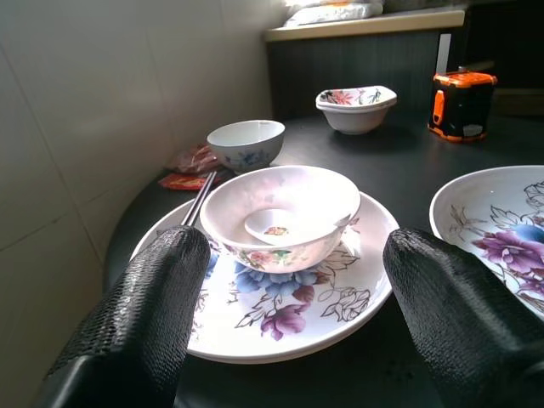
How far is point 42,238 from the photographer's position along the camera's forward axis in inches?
15.77

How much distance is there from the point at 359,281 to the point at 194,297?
0.196 m

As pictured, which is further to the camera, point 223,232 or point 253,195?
point 253,195

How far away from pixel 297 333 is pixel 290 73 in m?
0.684

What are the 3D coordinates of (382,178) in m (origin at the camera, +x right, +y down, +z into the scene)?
(0.135, -0.033, 0.436)

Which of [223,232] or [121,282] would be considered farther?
[223,232]

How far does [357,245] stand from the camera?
300mm

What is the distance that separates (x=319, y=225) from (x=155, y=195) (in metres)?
0.254

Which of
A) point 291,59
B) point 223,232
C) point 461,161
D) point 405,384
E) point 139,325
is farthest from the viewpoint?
point 291,59

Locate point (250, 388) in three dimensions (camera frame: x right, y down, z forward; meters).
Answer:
(-0.015, 0.111, 0.209)

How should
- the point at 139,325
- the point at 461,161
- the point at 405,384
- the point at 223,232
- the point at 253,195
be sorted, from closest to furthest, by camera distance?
the point at 139,325, the point at 405,384, the point at 223,232, the point at 253,195, the point at 461,161

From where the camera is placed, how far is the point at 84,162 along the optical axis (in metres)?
0.432

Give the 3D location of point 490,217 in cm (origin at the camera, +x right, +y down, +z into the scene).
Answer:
(19.8, 1.2, 31.8)

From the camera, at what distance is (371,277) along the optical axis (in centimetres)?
26.1

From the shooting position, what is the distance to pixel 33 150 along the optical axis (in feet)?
1.240

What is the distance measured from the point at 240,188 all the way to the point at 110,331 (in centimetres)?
27.9

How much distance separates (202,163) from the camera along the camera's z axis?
0.509 m

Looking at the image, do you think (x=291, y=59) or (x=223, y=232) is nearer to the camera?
(x=223, y=232)

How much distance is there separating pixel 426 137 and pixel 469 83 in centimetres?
9.6

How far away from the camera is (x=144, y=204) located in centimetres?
44.5

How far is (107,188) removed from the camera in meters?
0.468

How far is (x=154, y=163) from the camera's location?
1.762ft

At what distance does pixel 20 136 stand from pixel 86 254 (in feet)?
0.544
